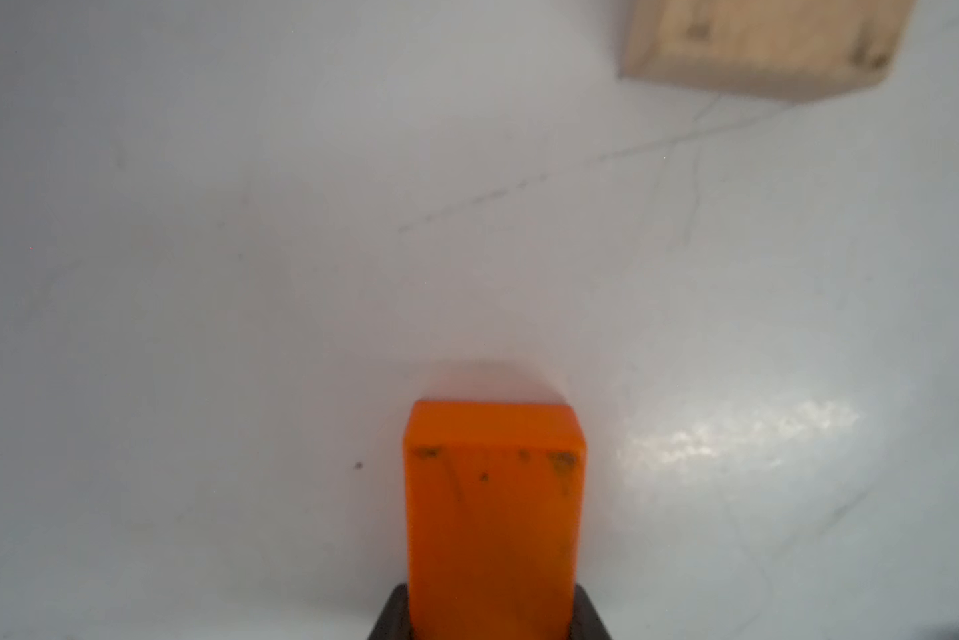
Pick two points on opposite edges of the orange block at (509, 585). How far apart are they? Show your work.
Real size ≈ 2.7 cm
Endpoints: (409, 585), (573, 585)
Apparent size = 573 − 409 = 164 px
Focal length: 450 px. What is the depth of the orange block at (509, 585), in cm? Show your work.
Depth = focal length × real size / apparent size = 450 × 2.7 / 164 = 7.4 cm
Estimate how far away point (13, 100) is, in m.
0.066
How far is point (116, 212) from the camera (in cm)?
7.1
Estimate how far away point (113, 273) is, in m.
0.074
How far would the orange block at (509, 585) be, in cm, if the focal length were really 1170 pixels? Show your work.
Depth = focal length × real size / apparent size = 1170 × 2.7 / 164 = 19.3 cm
